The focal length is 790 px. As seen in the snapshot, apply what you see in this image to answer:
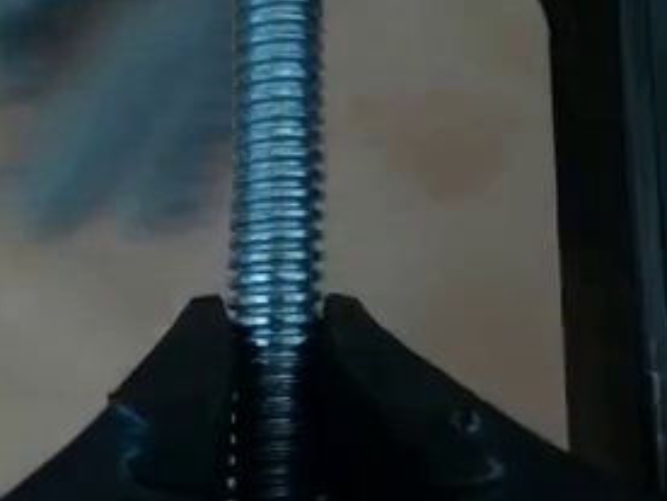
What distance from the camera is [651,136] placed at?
0.112 metres

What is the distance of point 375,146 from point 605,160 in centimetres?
11.3

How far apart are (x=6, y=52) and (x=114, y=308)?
0.094 meters

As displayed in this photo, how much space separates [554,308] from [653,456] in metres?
0.105

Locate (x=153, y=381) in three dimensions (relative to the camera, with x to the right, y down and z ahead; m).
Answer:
(-0.018, 0.013, 0.076)

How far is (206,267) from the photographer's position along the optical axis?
229 mm

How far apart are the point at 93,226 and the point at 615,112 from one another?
0.167 metres

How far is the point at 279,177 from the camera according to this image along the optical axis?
0.321 ft

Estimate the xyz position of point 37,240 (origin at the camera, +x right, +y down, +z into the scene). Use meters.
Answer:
(-0.095, -0.003, 0.240)

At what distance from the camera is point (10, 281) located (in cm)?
24.2

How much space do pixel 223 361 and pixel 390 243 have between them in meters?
0.141

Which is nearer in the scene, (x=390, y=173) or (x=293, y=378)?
(x=293, y=378)

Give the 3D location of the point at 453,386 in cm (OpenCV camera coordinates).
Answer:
(1.1, 1.3, 8.0)

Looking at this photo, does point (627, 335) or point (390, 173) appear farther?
point (390, 173)

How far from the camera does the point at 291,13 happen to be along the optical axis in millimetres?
99

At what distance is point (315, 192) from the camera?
0.100 m

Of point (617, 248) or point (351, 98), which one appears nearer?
point (617, 248)

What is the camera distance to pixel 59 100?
241mm

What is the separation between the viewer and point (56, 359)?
236 mm

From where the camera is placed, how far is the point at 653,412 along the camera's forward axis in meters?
0.110

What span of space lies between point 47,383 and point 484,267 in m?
0.134
